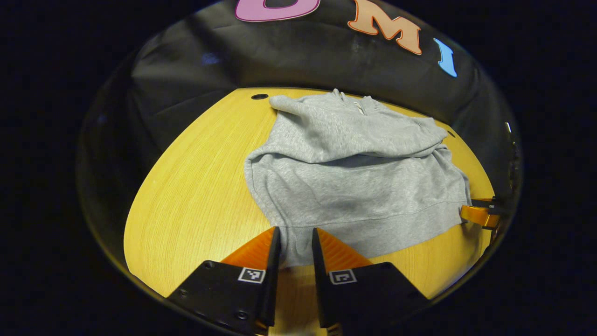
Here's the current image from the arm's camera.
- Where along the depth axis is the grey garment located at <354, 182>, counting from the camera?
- The grey garment located at <354, 182> lies at roughly 18.6 centimetres from the camera.
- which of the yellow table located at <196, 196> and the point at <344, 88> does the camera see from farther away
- Of the yellow table located at <196, 196> and the point at <344, 88>, the more distant from the viewpoint is the point at <344, 88>.
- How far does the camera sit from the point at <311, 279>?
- In this image, the depth of the point at <311, 279> is roughly 10.6 centimetres.
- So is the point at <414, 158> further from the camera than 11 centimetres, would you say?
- Yep.
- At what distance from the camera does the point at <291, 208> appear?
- The point at <291, 208> has a depth from the camera of 15.6 centimetres.
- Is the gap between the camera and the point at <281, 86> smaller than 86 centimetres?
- Yep.
